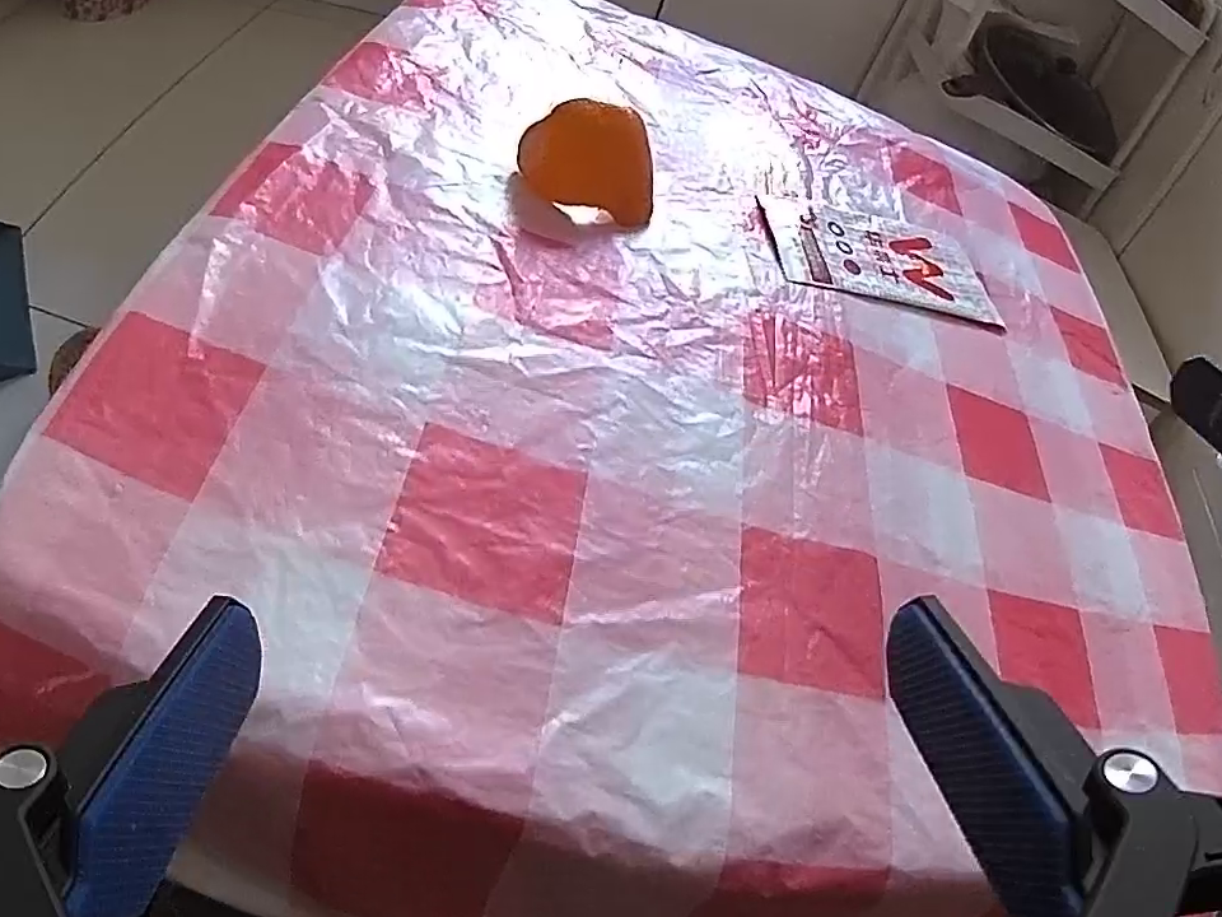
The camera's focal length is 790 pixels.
If the photo is flipped horizontally, on which side of the flat printed wrapper at (881, 261) would the orange peel at (588, 163) appear: right or left?
right
After a quarter turn to the left, which edge would the flat printed wrapper at (881, 261) be closer to, the bottom or top?
top
